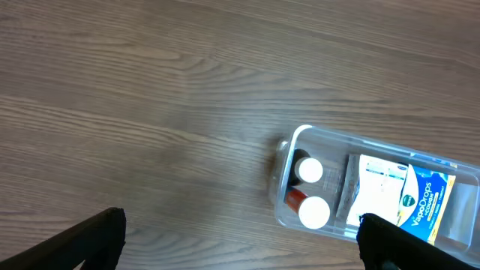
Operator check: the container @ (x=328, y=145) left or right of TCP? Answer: right
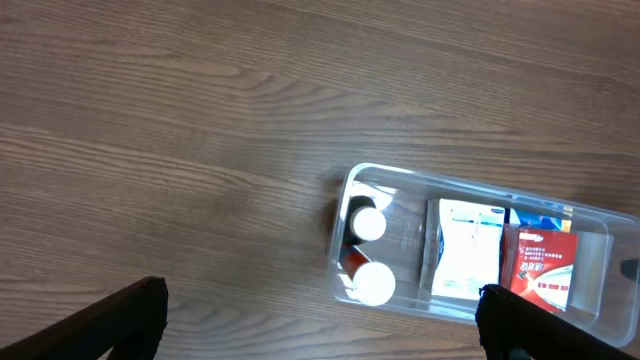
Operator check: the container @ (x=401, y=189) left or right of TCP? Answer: right
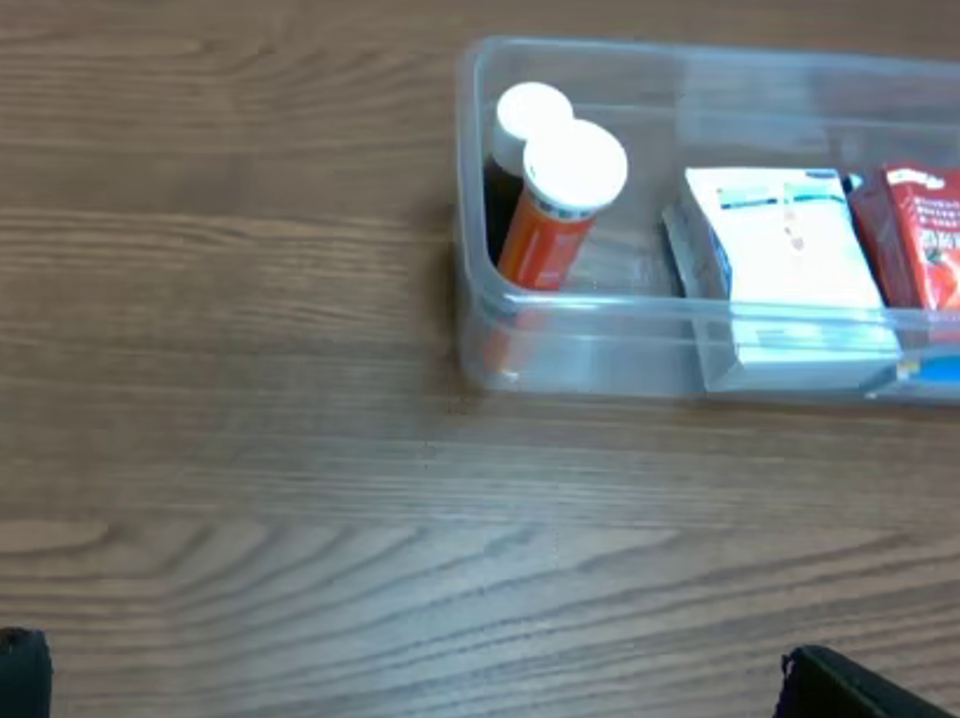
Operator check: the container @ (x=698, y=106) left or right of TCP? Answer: right
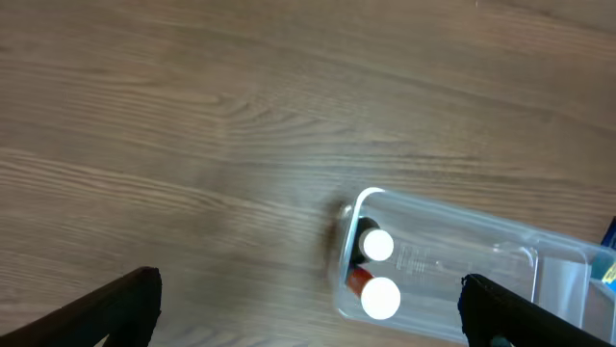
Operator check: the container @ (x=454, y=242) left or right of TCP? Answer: right
